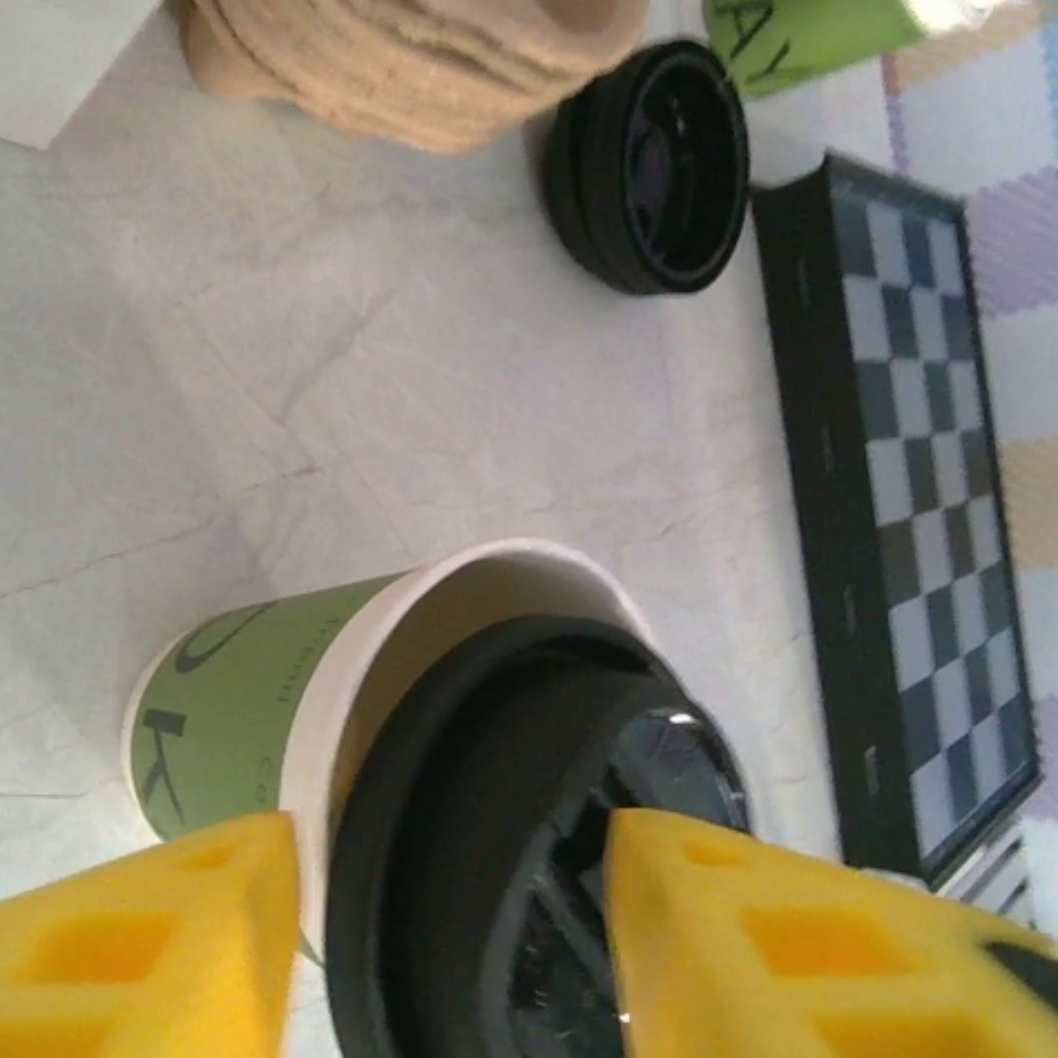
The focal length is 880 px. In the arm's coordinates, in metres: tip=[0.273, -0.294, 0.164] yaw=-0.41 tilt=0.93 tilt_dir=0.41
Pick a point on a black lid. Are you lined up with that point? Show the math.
Black lid: at (467, 936)
Going straight down, the gripper lands at: (16, 762)
Gap right in the picture ≈ 0.017 m
Gap up in the picture ≈ -0.014 m
Picture right, in the arm's axes = (cos(yaw), sin(yaw)) = (cos(-0.41), sin(-0.41)) = (0.917, -0.399)
Picture up, in the arm's axes = (-sin(yaw), cos(yaw)) = (0.399, 0.917)
Move = gap right × picture right + gap up × picture up = 0.017 × (0.917, -0.399) + (-0.014) × (0.399, 0.917) = (0.010, -0.020) m
Target = tip + move = (0.273, -0.294) + (0.010, -0.020) = (0.283, -0.314) m
Distance to move = √(0.010² + (-0.020)²) = 0.022 m
Lined up (within 0.02 m)? 0.022 ≥ 0.02, so no
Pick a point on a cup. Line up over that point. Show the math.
Cup: at (260, 713)
Going straight down, the gripper lands at: (16, 762)
Gap right in the picture ≈ 0.014 m
Gap up in the picture ≈ 0.013 m
Picture right, in the arm's axes = (cos(yaw), sin(yaw)) = (cos(-0.41), sin(-0.41)) = (0.917, -0.399)
Picture up, in the arm's axes = (-sin(yaw), cos(yaw)) = (0.399, 0.917)
Move = gap right × picture right + gap up × picture up = 0.014 × (0.917, -0.399) + 0.013 × (0.399, 0.917) = (0.018, 0.006) m
Target = tip + move = (0.273, -0.294) + (0.018, 0.006) = (0.291, -0.288) m
Distance to move = √(0.018² + 0.006²) = 0.019 m
Already lined up (within 0.02 m)? 0.019 < 0.02, so yes
